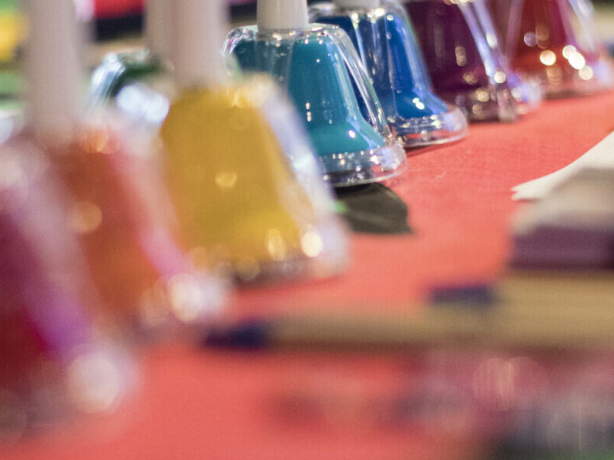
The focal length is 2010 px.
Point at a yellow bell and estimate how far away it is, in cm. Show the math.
Pixel: (249, 184)
Edges: (191, 87), (303, 277)
Size in the image = √((303 - 191)² + (277 - 87)²) = 221 px
Real size ≈ 6.5 cm
Depth = focal length · real size / size in the image = 2010 · 6.5 / 221 = 59.1 cm
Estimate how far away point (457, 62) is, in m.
0.832
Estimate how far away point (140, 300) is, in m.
0.539
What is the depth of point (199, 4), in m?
0.595
